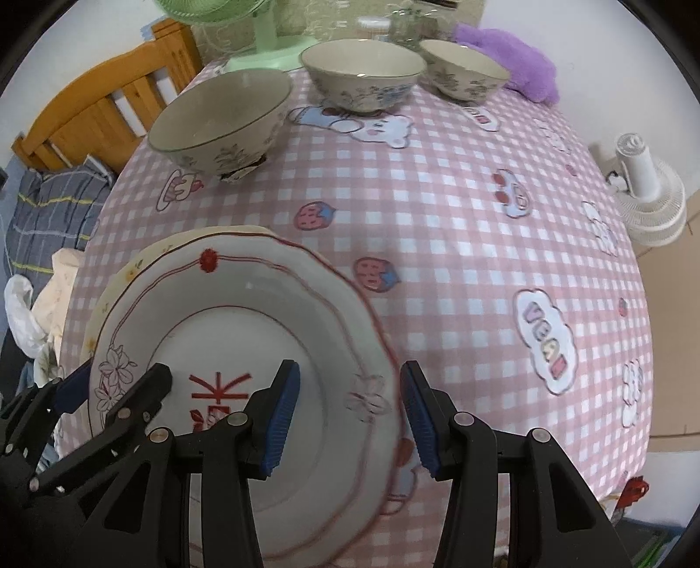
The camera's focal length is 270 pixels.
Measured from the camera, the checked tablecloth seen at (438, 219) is 8.0in away.
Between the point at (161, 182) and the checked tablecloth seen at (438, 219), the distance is 10.8in.
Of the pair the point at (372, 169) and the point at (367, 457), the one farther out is the point at (372, 169).
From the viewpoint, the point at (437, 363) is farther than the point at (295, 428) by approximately 2.3in.
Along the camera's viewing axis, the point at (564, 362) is 6.7in out.
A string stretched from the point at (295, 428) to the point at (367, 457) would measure 1.5in.
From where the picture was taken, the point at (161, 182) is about 8.4in away.
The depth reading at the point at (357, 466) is 3.6in.
